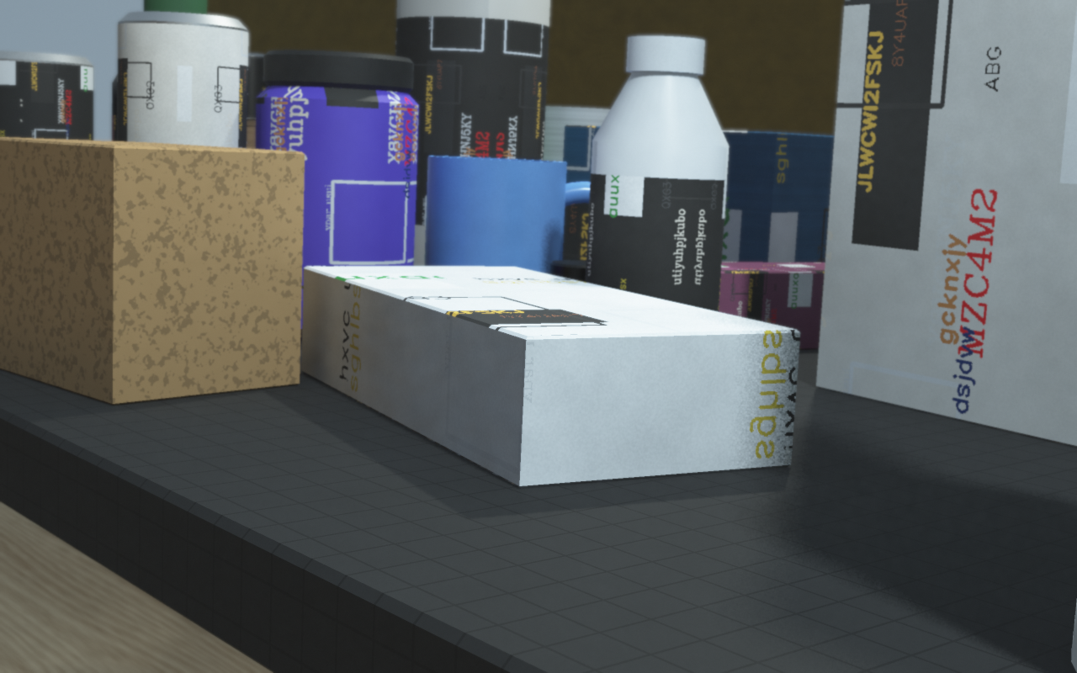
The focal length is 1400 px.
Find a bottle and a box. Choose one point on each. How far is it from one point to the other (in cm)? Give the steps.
Bottle: pixel (660, 180), depth: about 52.5 cm
Box: pixel (150, 267), depth: about 44.7 cm
Offset in the image plane: about 17.3 cm
Depth offset = 52.5 - 44.7 = 7.8 cm
Total distance = sqrt(offset in the image plane^2 + depth offset^2) = sqrt(17.3^2 + 7.8^2) = 19.0 cm
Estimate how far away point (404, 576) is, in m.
0.285
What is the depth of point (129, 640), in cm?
200.6
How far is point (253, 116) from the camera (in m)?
2.308
